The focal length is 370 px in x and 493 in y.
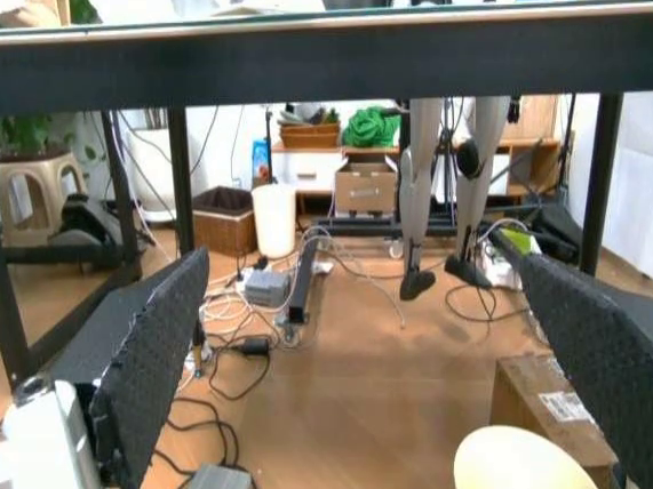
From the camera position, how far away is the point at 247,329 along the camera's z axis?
148.4cm

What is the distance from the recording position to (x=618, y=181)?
179.2 centimetres

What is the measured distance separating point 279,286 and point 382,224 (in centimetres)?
69.3

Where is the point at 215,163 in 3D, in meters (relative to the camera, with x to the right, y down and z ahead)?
(-0.815, -0.447, 2.737)

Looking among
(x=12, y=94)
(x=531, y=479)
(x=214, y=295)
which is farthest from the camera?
(x=214, y=295)

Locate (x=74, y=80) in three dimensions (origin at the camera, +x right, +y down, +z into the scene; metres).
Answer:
(-0.202, -0.099, 0.297)

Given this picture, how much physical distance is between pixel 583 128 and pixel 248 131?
2.084 metres

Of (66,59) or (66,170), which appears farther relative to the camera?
(66,170)

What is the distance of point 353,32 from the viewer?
0.266 metres

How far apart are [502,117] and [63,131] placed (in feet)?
9.244

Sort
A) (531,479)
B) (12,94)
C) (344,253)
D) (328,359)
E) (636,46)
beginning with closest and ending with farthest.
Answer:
(636,46) < (12,94) < (531,479) < (328,359) < (344,253)

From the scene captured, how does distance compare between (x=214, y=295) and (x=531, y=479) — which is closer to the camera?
(x=531, y=479)

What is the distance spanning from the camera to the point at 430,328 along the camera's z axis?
1.477m

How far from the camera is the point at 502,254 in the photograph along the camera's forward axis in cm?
175.6

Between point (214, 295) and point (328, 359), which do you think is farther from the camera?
point (214, 295)

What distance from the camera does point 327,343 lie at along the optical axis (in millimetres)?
1418

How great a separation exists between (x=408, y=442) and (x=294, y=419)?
13.27 inches

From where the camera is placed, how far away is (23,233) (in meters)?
2.014

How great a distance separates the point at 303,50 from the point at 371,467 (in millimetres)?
893

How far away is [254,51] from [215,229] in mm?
1889

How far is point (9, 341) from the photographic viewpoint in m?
1.150

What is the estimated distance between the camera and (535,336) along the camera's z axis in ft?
4.607

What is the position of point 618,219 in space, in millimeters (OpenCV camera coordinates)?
(1440, -90, 1803)
